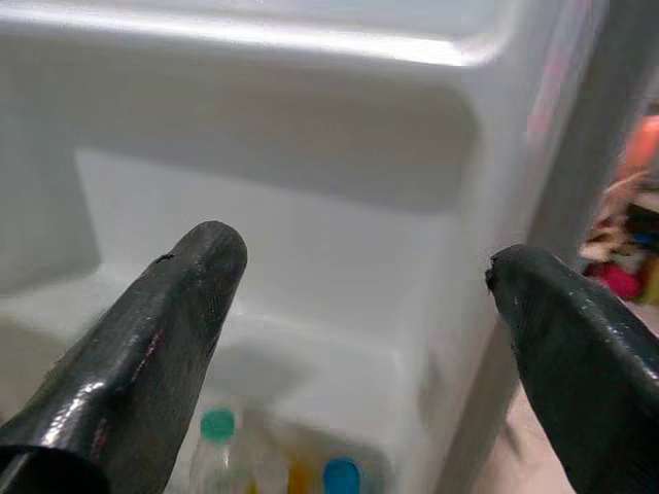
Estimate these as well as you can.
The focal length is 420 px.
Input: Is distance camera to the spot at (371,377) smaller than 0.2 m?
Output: nope
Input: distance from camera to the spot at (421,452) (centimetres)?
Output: around 21 cm
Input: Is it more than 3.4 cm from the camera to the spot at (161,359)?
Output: yep
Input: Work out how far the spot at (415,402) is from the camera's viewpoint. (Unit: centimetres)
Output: around 23 cm
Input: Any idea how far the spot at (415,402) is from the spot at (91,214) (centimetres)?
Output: around 25 cm
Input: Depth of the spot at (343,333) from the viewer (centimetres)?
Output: around 26 cm
